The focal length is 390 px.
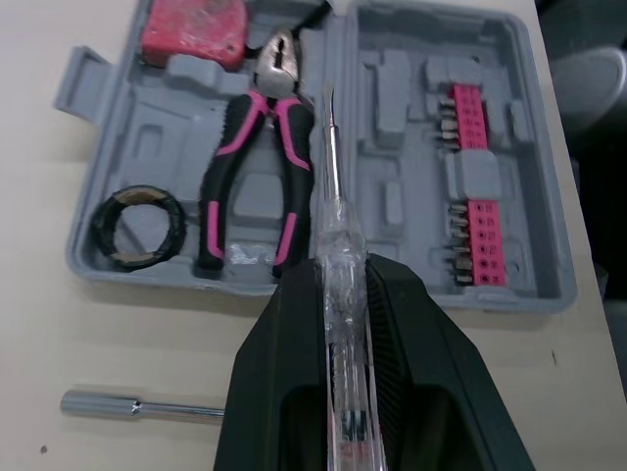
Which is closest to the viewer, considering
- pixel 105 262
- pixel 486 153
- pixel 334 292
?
pixel 334 292

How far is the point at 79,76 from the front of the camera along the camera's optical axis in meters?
0.193

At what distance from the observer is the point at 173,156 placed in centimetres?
20.5

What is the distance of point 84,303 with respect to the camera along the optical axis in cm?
18.5

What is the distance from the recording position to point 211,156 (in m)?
0.203

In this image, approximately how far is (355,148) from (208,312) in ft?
0.372

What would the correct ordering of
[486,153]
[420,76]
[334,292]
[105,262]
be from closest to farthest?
[334,292] < [105,262] < [486,153] < [420,76]

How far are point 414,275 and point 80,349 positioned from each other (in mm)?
169

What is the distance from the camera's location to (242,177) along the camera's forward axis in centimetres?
20.5

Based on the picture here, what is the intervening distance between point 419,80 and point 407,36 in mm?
40

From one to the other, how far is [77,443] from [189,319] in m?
0.069

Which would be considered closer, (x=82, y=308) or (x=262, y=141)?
(x=82, y=308)

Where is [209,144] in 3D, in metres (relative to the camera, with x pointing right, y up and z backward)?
(-0.057, 0.049, -0.206)

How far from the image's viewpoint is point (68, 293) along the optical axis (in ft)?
0.609

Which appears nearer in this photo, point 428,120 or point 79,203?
point 79,203

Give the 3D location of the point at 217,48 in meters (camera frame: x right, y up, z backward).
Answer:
(-0.057, 0.108, -0.222)

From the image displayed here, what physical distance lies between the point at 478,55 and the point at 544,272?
0.497 feet

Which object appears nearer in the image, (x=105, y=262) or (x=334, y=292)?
(x=334, y=292)

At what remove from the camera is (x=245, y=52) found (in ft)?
0.754

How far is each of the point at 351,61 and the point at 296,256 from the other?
4.92 inches

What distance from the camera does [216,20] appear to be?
0.228m

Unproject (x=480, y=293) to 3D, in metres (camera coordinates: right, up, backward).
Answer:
(0.080, -0.028, -0.185)

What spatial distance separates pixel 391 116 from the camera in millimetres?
217
